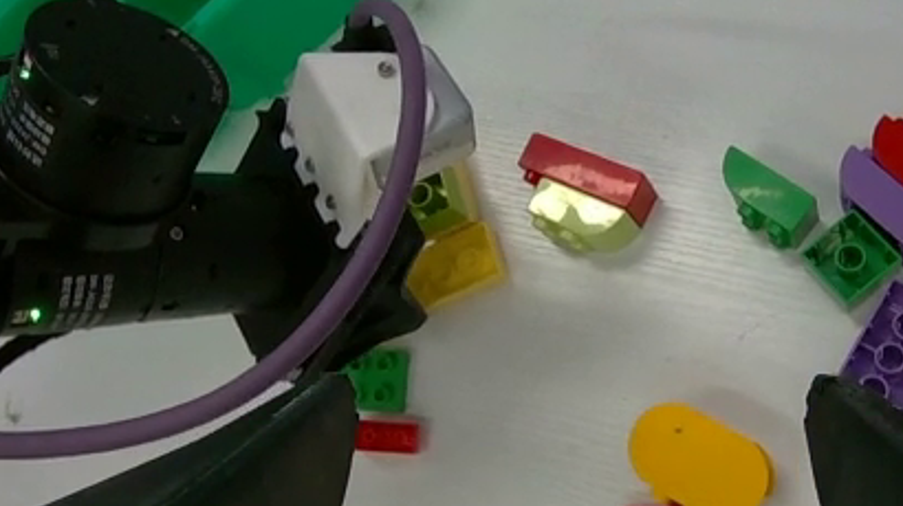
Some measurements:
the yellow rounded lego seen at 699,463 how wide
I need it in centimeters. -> 3.9 cm
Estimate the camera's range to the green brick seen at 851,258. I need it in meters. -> 0.394 m
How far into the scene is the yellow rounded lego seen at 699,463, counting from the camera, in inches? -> 14.6 in
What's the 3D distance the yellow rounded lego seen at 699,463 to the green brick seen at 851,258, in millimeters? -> 116 mm
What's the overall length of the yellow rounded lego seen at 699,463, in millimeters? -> 62 mm
